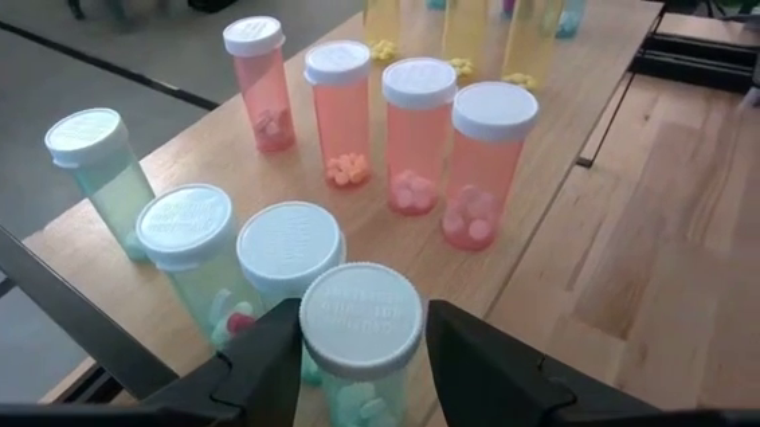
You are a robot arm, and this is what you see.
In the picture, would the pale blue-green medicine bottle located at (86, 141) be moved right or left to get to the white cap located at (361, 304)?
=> right
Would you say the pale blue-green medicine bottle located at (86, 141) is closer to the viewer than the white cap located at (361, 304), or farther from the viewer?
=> farther
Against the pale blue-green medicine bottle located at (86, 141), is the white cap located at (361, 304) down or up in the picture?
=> down
